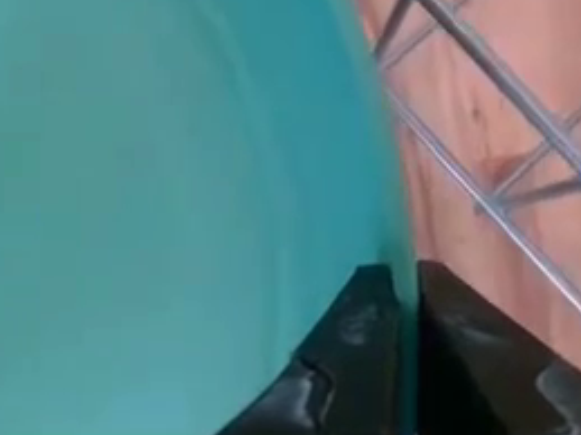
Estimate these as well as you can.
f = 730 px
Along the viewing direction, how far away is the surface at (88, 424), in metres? roughly 0.154 m
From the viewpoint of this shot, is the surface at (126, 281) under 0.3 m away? yep
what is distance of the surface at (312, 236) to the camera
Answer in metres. roughly 0.128 m
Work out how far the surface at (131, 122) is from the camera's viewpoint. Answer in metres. roughly 0.145 m
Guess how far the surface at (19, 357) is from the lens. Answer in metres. roughly 0.160 m
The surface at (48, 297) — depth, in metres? roughly 0.156 m
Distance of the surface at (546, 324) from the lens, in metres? roughly 0.315 m
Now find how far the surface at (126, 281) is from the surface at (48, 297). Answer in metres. roughly 0.019 m
